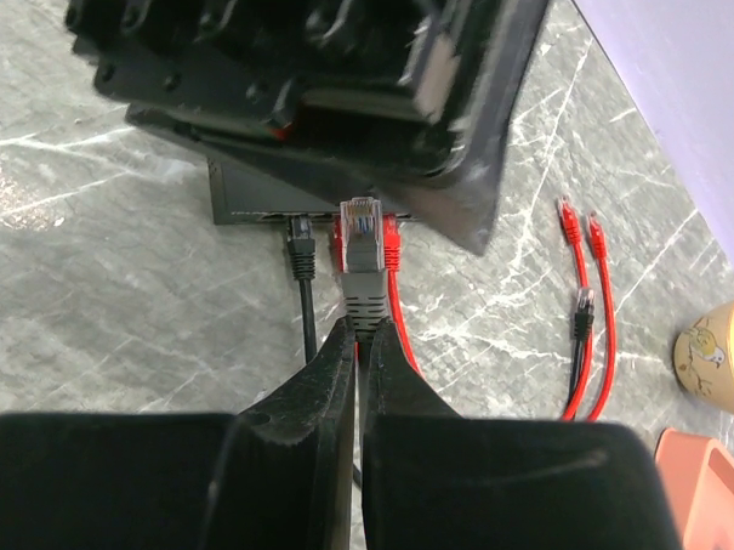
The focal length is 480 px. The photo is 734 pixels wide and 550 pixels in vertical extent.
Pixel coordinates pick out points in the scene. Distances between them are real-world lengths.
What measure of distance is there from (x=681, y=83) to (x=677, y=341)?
27.7 cm

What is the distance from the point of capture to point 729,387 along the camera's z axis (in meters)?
0.404

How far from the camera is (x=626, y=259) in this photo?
17.92 inches

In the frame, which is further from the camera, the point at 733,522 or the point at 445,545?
the point at 733,522

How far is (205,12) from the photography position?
0.228 feet

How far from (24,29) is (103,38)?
186mm

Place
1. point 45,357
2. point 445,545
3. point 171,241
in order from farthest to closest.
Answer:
point 171,241
point 45,357
point 445,545

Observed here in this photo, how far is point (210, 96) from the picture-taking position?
7.4cm

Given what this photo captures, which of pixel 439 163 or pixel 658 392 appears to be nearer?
pixel 439 163

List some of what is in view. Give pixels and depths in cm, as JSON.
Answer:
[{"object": "grey plug", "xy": [363, 243], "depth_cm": 14.1}]

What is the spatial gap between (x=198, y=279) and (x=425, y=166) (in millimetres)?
199

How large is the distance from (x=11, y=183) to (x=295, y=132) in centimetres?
19.3

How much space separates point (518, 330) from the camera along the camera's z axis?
35.9cm

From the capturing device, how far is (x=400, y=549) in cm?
2.9

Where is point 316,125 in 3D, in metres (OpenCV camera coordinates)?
(-0.008, -0.024, 0.078)

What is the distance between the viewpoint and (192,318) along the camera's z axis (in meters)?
0.240

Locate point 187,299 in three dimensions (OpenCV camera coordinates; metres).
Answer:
(-0.089, 0.012, 0.240)

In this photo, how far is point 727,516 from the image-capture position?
17.43 inches
